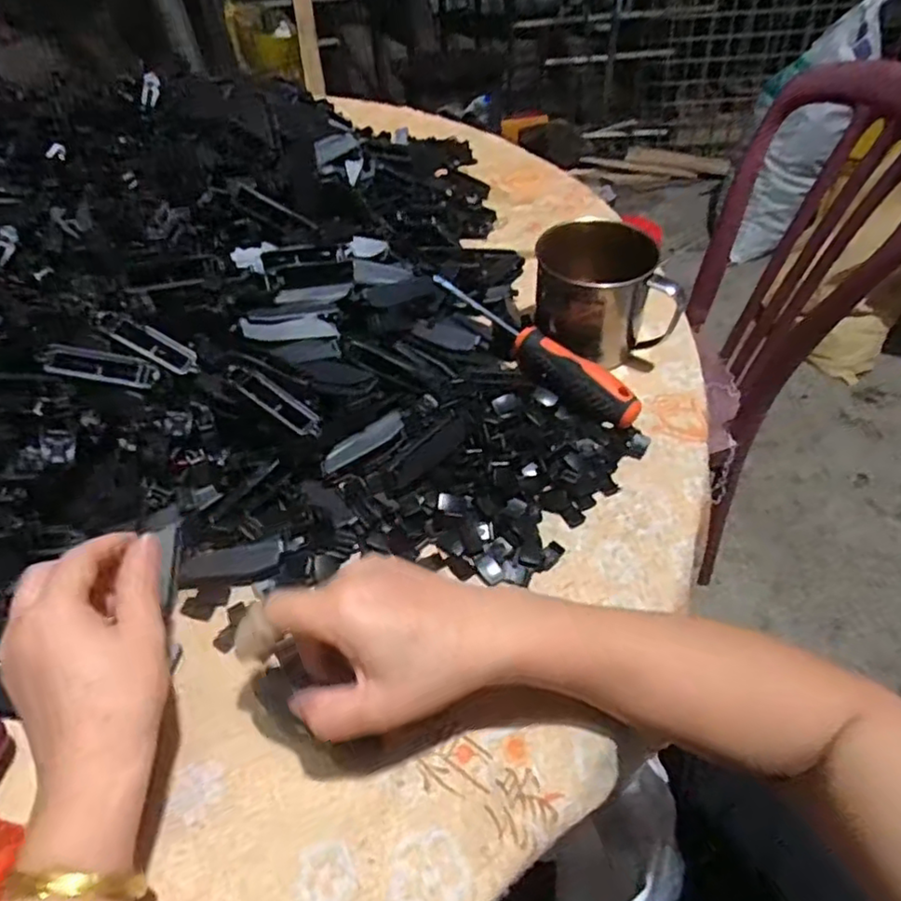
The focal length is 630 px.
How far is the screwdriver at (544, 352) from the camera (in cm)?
49.7
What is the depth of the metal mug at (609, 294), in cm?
50.3
